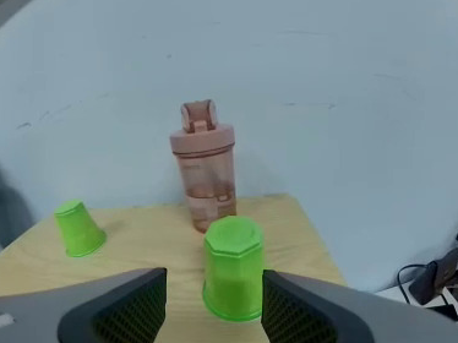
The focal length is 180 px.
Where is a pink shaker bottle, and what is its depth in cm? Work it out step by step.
Location: (205, 168)
Edges: (180, 171), (233, 156)
Size in the image = √((233 − 180)² + (171 − 156)²) = 55 px
Real size ≈ 7.1 cm
Depth = focal length × real size / size in the image = 180 × 7.1 / 55 = 23.2 cm
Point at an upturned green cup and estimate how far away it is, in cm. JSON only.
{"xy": [233, 267], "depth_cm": 12.8}
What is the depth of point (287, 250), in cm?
21.0
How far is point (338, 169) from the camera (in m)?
0.355
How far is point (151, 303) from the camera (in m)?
0.080
